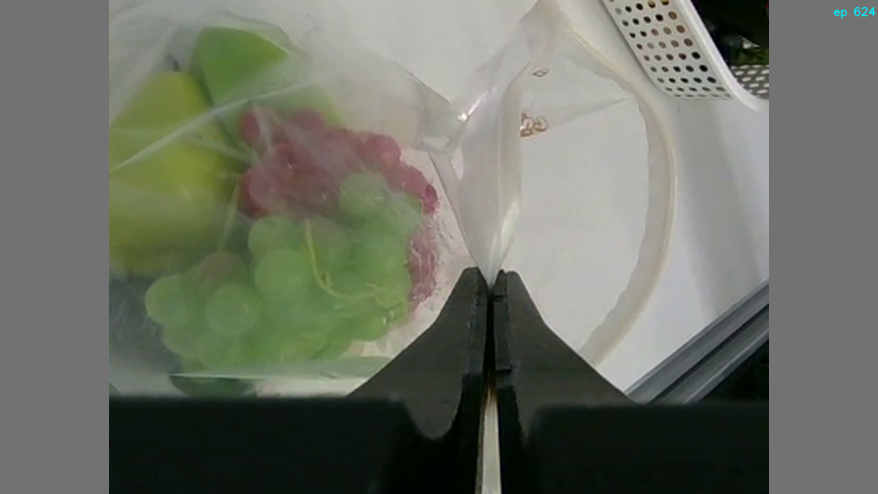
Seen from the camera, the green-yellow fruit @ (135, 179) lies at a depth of 29.0 cm.
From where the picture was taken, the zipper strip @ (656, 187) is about 51.4 cm away.
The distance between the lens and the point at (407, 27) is 39.8 cm.
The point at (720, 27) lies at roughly 48.1 cm from the camera.
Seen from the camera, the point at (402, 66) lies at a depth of 39.7 cm.
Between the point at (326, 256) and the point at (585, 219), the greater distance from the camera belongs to the point at (585, 219).
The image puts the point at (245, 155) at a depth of 29.7 cm.
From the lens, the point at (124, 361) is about 30.4 cm away.
